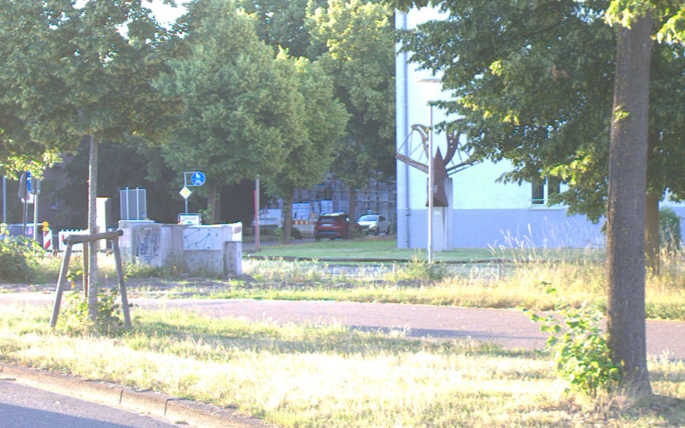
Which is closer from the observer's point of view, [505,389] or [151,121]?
[505,389]

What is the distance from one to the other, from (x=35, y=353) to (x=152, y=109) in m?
4.54

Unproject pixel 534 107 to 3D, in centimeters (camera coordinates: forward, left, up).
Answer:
(2459, -264, 145)

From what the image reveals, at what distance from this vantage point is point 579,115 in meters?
26.6

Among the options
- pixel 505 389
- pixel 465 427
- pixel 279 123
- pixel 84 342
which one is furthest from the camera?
pixel 279 123

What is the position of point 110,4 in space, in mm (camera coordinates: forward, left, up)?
(20277, 2634, 2358)

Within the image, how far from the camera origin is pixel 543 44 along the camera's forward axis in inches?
971

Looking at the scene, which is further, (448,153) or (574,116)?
(448,153)

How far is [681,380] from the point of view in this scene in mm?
14190

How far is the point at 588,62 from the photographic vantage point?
24.7 m

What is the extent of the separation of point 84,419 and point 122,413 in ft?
1.16

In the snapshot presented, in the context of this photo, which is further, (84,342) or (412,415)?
(84,342)

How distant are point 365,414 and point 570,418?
1344 mm

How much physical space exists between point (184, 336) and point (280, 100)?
58.2 metres

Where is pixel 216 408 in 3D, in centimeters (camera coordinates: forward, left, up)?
(1306, 92, -142)

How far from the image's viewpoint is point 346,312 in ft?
77.9

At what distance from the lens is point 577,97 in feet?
81.9

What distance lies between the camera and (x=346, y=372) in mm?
14724

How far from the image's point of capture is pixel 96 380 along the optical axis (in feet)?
50.9

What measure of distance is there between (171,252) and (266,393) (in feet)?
91.7

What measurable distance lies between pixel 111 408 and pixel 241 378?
1237 millimetres

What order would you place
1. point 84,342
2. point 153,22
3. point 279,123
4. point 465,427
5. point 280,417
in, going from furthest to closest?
point 279,123 → point 153,22 → point 84,342 → point 280,417 → point 465,427

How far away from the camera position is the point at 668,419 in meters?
11.6
